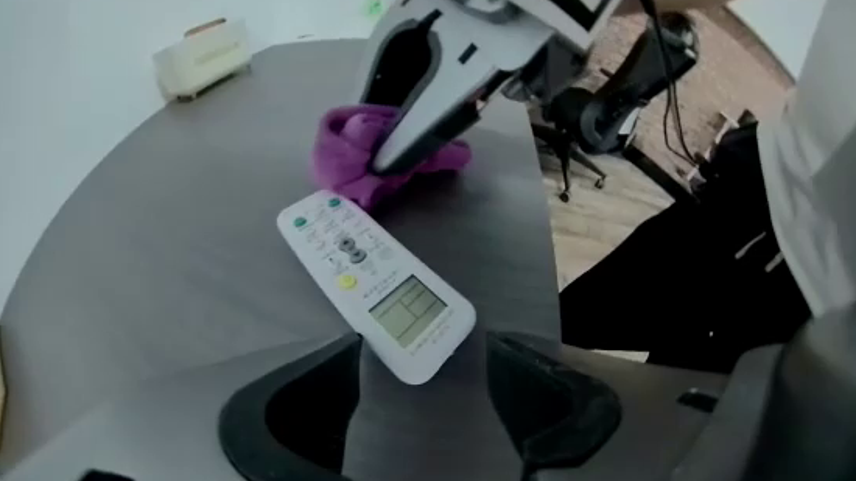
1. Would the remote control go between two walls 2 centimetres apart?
No
